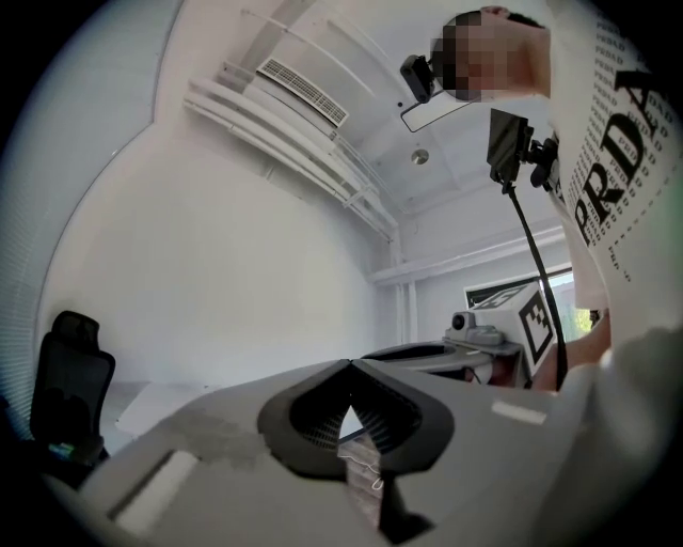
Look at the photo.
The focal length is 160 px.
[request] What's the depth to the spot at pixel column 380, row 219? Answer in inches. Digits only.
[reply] 87.4
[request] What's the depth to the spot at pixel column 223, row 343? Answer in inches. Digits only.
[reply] 37.2
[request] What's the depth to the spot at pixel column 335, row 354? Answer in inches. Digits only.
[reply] 63.3
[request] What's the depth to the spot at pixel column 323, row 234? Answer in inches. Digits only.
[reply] 73.9
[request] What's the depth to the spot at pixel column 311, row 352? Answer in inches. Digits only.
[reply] 55.9
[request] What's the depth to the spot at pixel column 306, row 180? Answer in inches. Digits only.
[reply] 73.4
